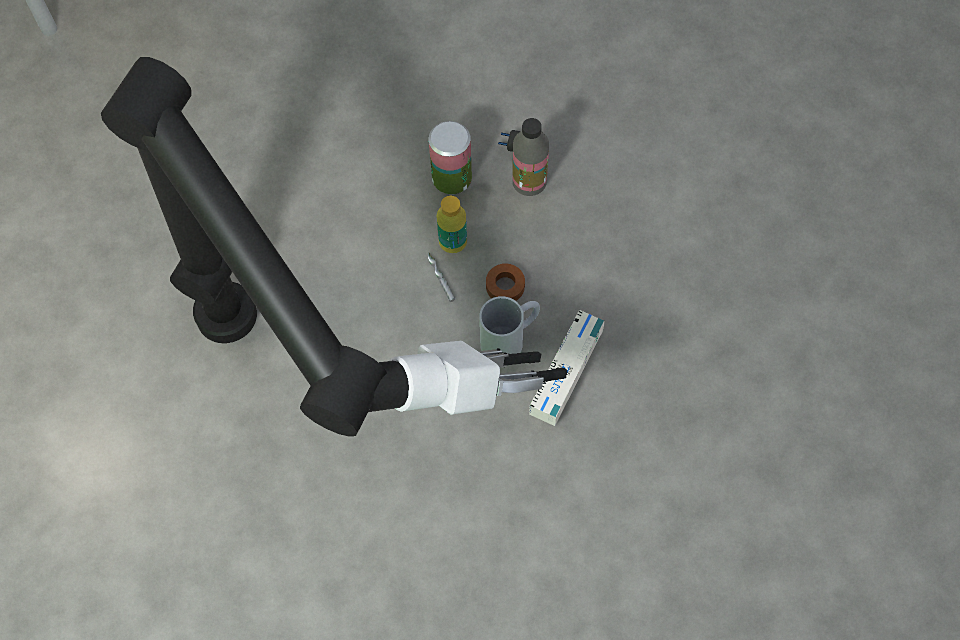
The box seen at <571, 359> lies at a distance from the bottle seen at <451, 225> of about 0.28 m.
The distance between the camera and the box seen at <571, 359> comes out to 1.88 m.
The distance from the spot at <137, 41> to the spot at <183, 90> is 0.85 m.
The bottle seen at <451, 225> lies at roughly 1.93 m from the camera.
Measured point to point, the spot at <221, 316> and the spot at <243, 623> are 0.46 m apart.
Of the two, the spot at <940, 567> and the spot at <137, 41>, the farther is the spot at <137, 41>.
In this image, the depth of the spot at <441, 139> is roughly 1.95 m.
